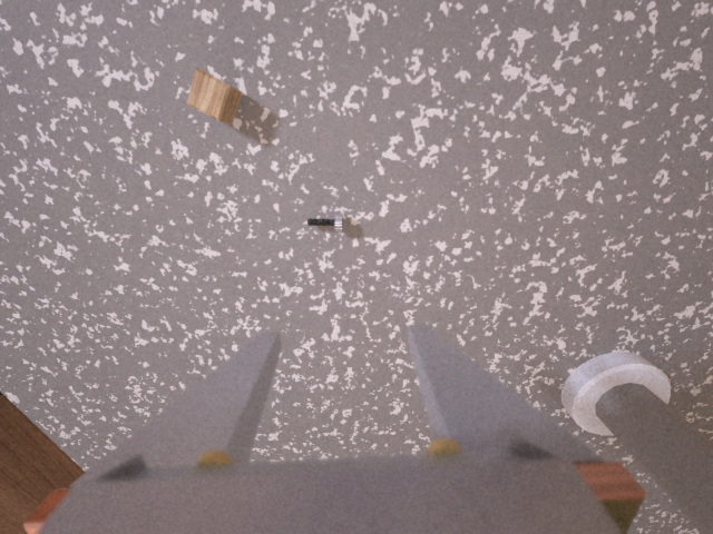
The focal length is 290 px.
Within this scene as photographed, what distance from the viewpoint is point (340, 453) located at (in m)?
0.34

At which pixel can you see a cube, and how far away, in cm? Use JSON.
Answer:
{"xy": [214, 97], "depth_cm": 18.8}

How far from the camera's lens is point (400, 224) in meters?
0.24

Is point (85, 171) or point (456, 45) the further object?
point (85, 171)

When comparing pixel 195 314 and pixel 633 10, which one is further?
pixel 195 314

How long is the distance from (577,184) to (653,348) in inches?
7.48

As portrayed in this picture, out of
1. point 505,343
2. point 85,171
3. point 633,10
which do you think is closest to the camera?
point 633,10

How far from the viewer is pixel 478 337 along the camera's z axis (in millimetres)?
279

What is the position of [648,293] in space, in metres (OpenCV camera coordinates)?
(0.259, 0.023, 0.260)

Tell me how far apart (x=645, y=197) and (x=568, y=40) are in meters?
0.13

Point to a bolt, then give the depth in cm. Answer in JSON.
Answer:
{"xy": [328, 221], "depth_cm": 23.1}

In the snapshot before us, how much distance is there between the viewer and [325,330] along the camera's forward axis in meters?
0.28

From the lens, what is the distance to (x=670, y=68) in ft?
0.65

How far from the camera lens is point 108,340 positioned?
0.28 m

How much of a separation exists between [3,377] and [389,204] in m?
0.43

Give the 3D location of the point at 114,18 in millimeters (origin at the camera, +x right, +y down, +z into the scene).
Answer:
(-158, -163, 192)

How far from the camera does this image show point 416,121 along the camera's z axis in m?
0.21

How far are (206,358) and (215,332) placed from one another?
1.35 inches

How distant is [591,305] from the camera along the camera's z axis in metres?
0.27
